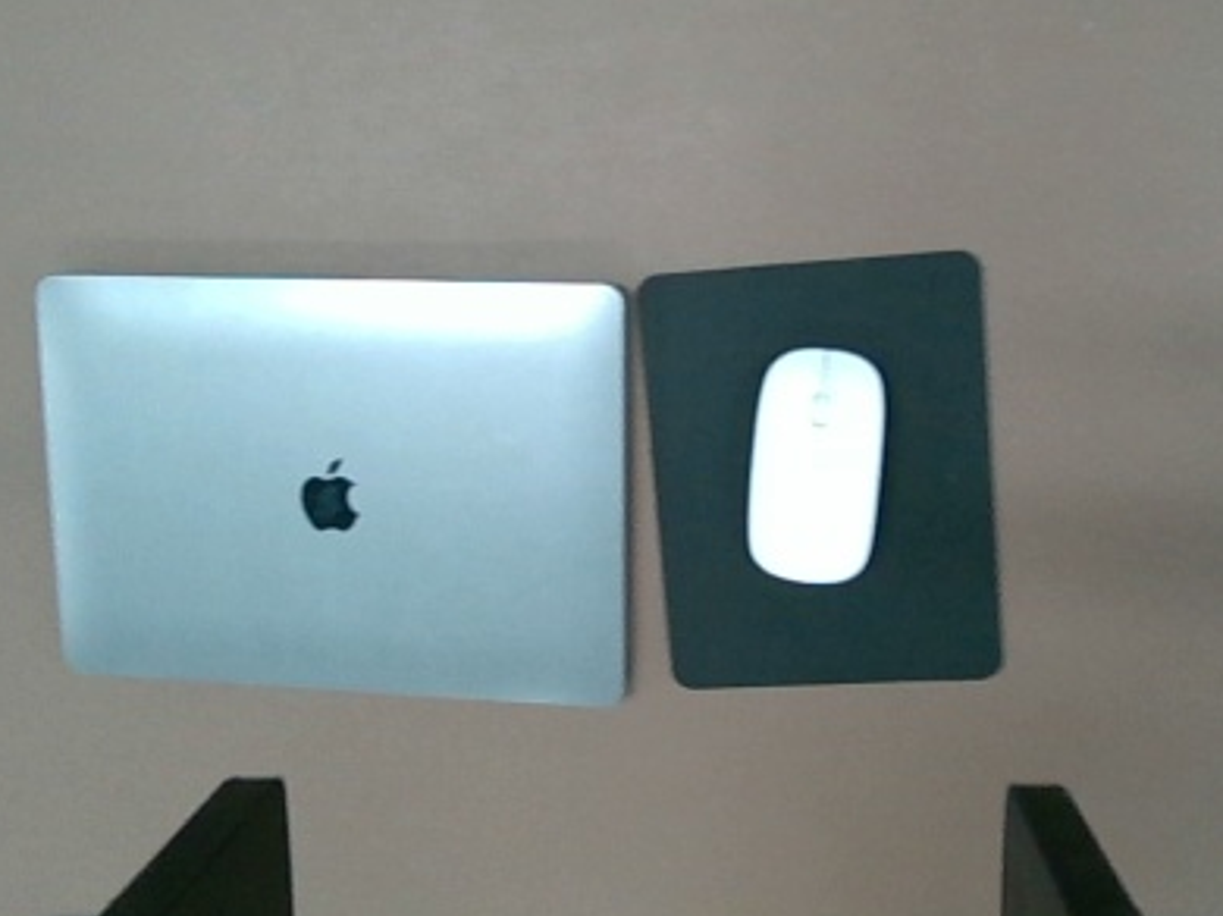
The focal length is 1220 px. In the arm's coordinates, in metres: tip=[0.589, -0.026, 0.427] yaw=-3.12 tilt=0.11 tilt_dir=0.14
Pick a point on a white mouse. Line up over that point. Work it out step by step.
White mouse: pixel (820, 418)
Where the gripper would land: (798, 431)
Offset right in the picture ~ 0.010 m
Offset up in the picture ~ 0.006 m
Picture right, in the arm's axes = (cos(yaw), sin(yaw)) = (cos(-3.12), sin(-3.12)) = (-1.000, -0.022)
Picture up, in the arm's axes = (-sin(yaw), cos(yaw)) = (0.022, -1.000)
Move = offset right * picture right + offset up * picture up = 0.010 * (-1.000, -0.022) + 0.006 * (0.022, -1.000) = (-0.010, -0.006) m
New position = tip + move = (0.589, -0.026) + (-0.010, -0.006) = (0.579, -0.032) m
Distance to move = sqrt((-0.010)**2 + (-0.006)**2) = 0.012 m
Lined up before moving (within 0.02 m)? 0.012 < 0.02, so yes
